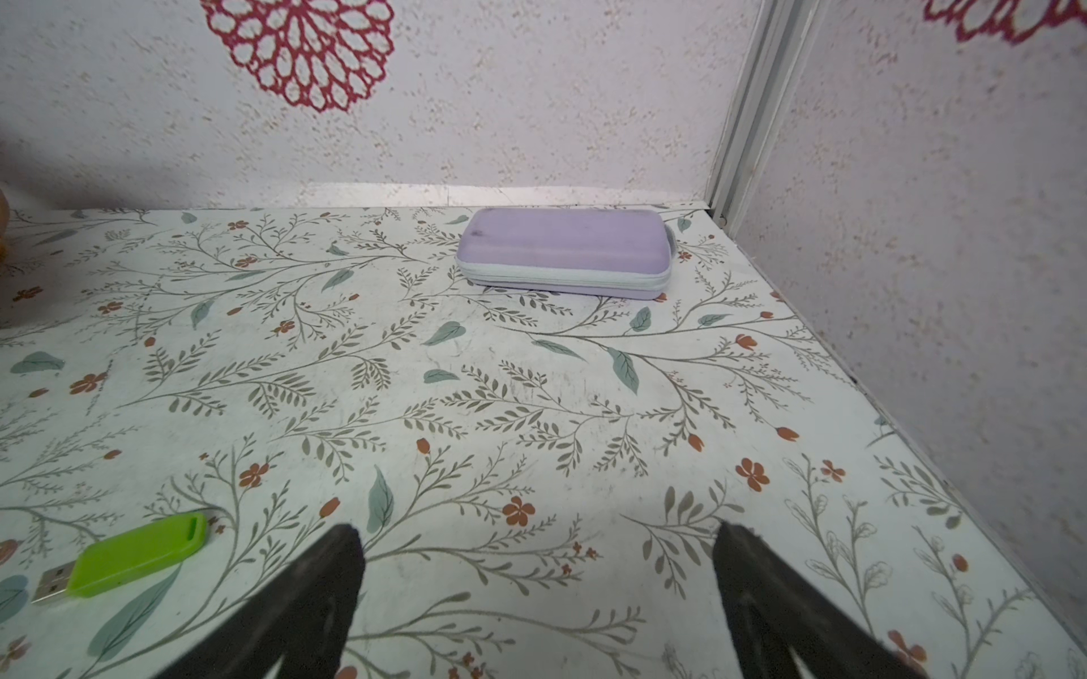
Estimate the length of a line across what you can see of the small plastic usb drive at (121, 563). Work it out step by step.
Real size ≈ 2.1 cm
Opposite edges: (111, 537), (128, 582)
Apparent size = √((128 − 111)² + (582 − 537)²) = 48 px
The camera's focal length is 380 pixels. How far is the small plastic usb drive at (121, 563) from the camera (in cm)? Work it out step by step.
Depth = focal length × real size ÷ apparent size = 380 × 2.1 ÷ 48 = 16.6 cm
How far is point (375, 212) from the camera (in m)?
0.416
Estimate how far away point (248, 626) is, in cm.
6.4
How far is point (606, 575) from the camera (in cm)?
17.4
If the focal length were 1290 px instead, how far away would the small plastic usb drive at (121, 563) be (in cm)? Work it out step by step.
Depth = focal length × real size ÷ apparent size = 1290 × 2.1 ÷ 48 = 56.4 cm
